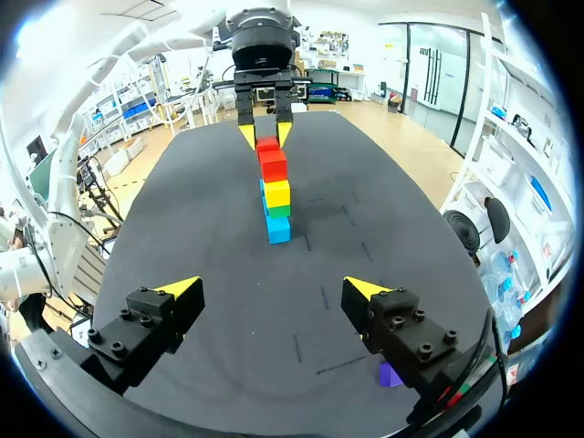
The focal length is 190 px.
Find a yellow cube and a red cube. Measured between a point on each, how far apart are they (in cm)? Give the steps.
Yellow cube: pixel (276, 191), depth ≈ 23.4 cm
Red cube: pixel (272, 160), depth ≈ 22.1 cm
Offset in the image plane ≈ 3.6 cm
Depth offset = 23.4 - 22.1 = 1.3 cm
Total distance = sqrt(offset in the image plane^2 + depth offset^2) = sqrt(3.6^2 + 1.3^2) = 3.8 cm
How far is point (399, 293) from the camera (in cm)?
6.3
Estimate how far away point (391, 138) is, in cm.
228.1
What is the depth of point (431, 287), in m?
0.202
